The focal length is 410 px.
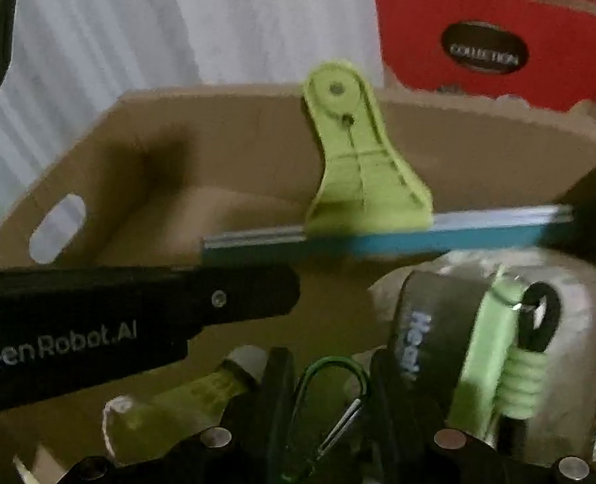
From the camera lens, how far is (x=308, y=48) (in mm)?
402

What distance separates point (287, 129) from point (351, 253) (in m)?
0.086

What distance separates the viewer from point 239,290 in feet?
0.410

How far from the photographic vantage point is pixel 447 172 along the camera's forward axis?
8.45 inches

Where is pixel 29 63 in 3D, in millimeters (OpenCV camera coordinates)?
(-245, -160, 288)

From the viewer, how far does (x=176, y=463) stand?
0.227ft

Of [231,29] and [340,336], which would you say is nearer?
[340,336]

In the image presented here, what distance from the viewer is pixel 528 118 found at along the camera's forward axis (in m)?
0.170

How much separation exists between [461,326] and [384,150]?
122 millimetres

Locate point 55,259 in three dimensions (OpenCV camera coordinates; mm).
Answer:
(-197, 12, 292)

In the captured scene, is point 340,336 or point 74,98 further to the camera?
point 74,98

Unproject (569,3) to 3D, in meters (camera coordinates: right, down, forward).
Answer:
(0.318, -0.293, 0.352)

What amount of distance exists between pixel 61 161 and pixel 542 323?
12.33 inches

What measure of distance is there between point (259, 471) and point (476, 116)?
18.2cm

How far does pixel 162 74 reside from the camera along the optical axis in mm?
329

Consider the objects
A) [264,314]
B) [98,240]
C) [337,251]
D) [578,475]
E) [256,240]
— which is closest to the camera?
[578,475]

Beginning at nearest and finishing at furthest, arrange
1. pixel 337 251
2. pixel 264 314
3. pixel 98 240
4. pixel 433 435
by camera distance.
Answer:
1. pixel 433 435
2. pixel 264 314
3. pixel 337 251
4. pixel 98 240

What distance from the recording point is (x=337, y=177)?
0.773 ft

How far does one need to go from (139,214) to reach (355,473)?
0.276 meters

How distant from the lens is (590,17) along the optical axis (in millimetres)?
333

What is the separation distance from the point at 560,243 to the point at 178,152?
28.1 cm

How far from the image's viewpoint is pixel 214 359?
9.02 inches

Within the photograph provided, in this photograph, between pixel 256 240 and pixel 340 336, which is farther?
pixel 256 240
